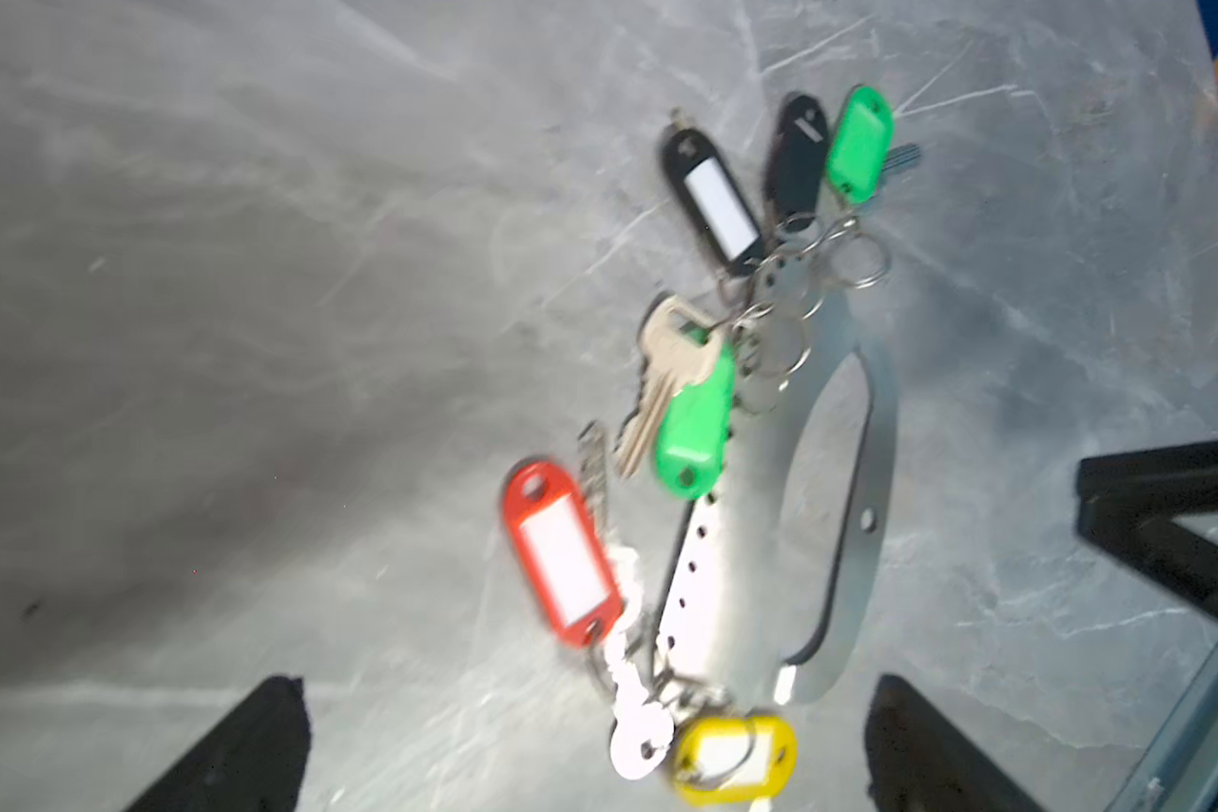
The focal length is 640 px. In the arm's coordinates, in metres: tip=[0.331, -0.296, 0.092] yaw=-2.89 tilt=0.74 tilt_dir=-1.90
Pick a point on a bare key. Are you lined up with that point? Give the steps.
Bare key: at (682, 361)
Going straight down, the gripper lands at: (445, 602)
Gap right in the image ≈ 0.070 m
Gap up in the image ≈ 0.060 m
Image right, in the arm's axes = (cos(yaw), sin(yaw)) = (cos(-2.89), sin(-2.89)) = (-0.969, -0.249)
Image up, in the arm's axes = (-sin(yaw), cos(yaw)) = (0.249, -0.969)
Move = gap right × image right + gap up × image up = 0.070 × (-0.969, -0.249) + 0.060 × (0.249, -0.969) = (-0.053, -0.076) m
Target = tip + move = (0.331, -0.296) + (-0.053, -0.076) = (0.278, -0.372) m
Length of the move = √((-0.053)² + (-0.076)²) = 0.093 m
Lined up (within 0.02 m)? 0.093 ≥ 0.02, so no
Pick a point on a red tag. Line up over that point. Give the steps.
Red tag: at (543, 508)
Going straight down, the gripper lands at: (445, 602)
Gap right in the image ≈ 0.024 m
Gap up in the image ≈ 0.022 m
Image right, in the arm's axes = (cos(yaw), sin(yaw)) = (cos(-2.89), sin(-2.89)) = (-0.969, -0.249)
Image up, in the arm's axes = (-sin(yaw), cos(yaw)) = (0.249, -0.969)
Move = gap right × image right + gap up × image up = 0.024 × (-0.969, -0.249) + 0.022 × (0.249, -0.969) = (-0.018, -0.027) m
Target = tip + move = (0.331, -0.296) + (-0.018, -0.027) = (0.313, -0.323) m
Length of the move = √((-0.018)² + (-0.027)²) = 0.032 m
Lined up before moving (within 0.02 m)? 0.032 ≥ 0.02, so no
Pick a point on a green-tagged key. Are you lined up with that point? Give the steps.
Green-tagged key: at (866, 127)
Going straight down, the gripper lands at: (445, 602)
Gap right in the image ≈ 0.153 m
Gap up in the image ≈ 0.146 m
Image right, in the arm's axes = (cos(yaw), sin(yaw)) = (cos(-2.89), sin(-2.89)) = (-0.969, -0.249)
Image up, in the arm's axes = (-sin(yaw), cos(yaw)) = (0.249, -0.969)
Move = gap right × image right + gap up × image up = 0.153 × (-0.969, -0.249) + 0.146 × (0.249, -0.969) = (-0.112, -0.180) m
Target = tip + move = (0.331, -0.296) + (-0.112, -0.180) = (0.219, -0.476) m
Length of the move = √((-0.112)² + (-0.180)²) = 0.212 m
Lined up (within 0.02 m)? 0.212 ≥ 0.02, so no
